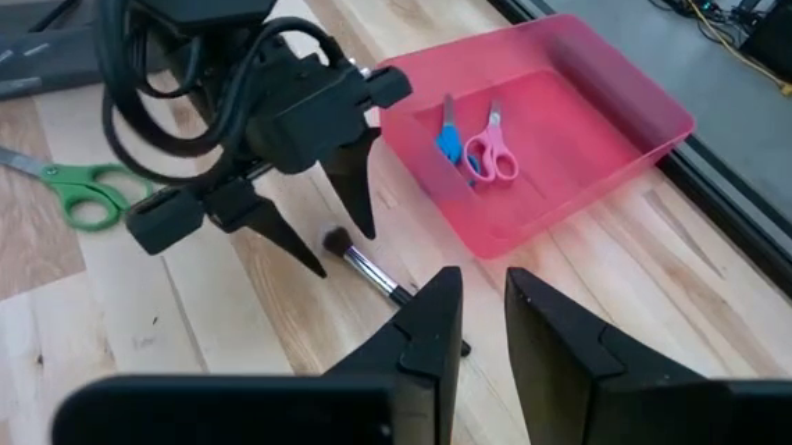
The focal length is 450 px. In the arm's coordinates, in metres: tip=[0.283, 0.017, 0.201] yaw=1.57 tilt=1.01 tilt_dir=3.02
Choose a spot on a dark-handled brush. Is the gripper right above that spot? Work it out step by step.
Dark-handled brush: at (338, 241)
Going straight down, the gripper lands at: (394, 441)
Gap right in the image ≈ -0.053 m
Gap up in the image ≈ 0.132 m
Image right, in the arm's axes = (cos(yaw), sin(yaw)) = (cos(1.57), sin(1.57)) = (0.001, 1.000)
Image up, in the arm's axes = (-sin(yaw), cos(yaw)) = (-1.000, 0.001)
Move = gap right × image right + gap up × image up = -0.053 × (0.001, 1.000) + 0.132 × (-1.000, 0.001) = (-0.132, -0.053) m
Target = tip + move = (0.283, 0.017) + (-0.132, -0.053) = (0.151, -0.036) m
Length of the move = √((-0.132)² + (-0.053)²) = 0.142 m
Lined up (within 0.02 m)? 0.142 ≥ 0.02, so no
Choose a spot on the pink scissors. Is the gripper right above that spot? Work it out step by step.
Pink scissors: at (484, 145)
Going straight down, the gripper lands at: (394, 441)
Gap right in the image ≈ 0.067 m
Gap up in the image ≈ 0.254 m
Image right, in the arm's axes = (cos(yaw), sin(yaw)) = (cos(1.57), sin(1.57)) = (0.001, 1.000)
Image up, in the arm's axes = (-sin(yaw), cos(yaw)) = (-1.000, 0.001)
Move = gap right × image right + gap up × image up = 0.067 × (0.001, 1.000) + 0.254 × (-1.000, 0.001) = (-0.254, 0.067) m
Target = tip + move = (0.283, 0.017) + (-0.254, 0.067) = (0.029, 0.084) m
Length of the move = √((-0.254)² + 0.067²) = 0.263 m
Lined up (within 0.02 m)? 0.263 ≥ 0.02, so no
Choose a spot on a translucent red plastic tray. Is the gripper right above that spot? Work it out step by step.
Translucent red plastic tray: at (595, 123)
Going straight down, the gripper lands at: (394, 441)
Gap right in the image ≈ 0.200 m
Gap up in the image ≈ 0.321 m
Image right, in the arm's axes = (cos(yaw), sin(yaw)) = (cos(1.57), sin(1.57)) = (0.001, 1.000)
Image up, in the arm's axes = (-sin(yaw), cos(yaw)) = (-1.000, 0.001)
Move = gap right × image right + gap up × image up = 0.200 × (0.001, 1.000) + 0.321 × (-1.000, 0.001) = (-0.321, 0.200) m
Target = tip + move = (0.283, 0.017) + (-0.321, 0.200) = (-0.038, 0.217) m
Length of the move = √((-0.321)² + 0.200²) = 0.378 m
Lined up (within 0.02 m)? 0.378 ≥ 0.02, so no
